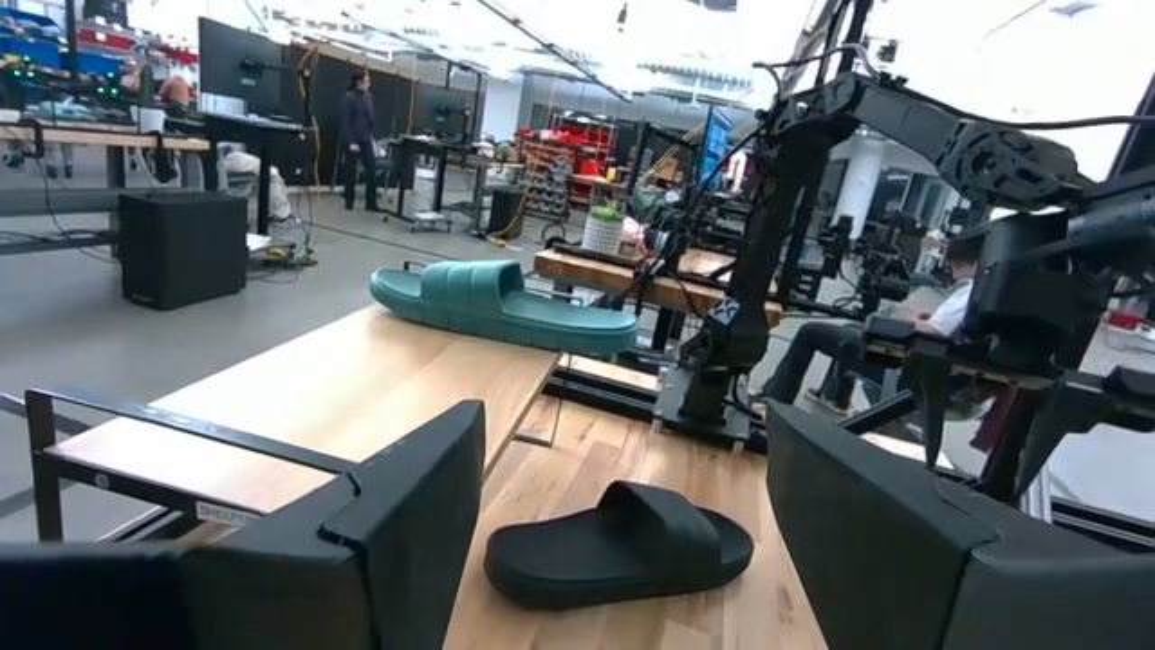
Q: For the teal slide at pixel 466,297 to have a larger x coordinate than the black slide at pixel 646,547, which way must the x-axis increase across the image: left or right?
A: Left.
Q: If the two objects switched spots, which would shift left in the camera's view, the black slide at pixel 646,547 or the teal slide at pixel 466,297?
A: The black slide.
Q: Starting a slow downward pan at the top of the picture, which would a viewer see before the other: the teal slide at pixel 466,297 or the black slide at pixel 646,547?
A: The teal slide.
